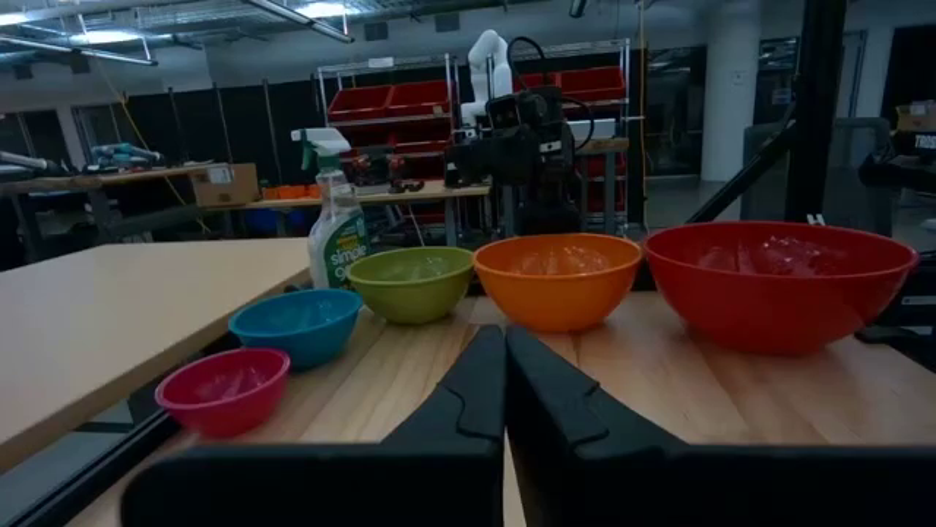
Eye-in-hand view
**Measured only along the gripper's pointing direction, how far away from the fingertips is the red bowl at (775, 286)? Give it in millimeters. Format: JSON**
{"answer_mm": 312}

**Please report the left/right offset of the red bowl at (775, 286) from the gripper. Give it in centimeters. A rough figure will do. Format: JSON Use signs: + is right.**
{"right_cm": 27}

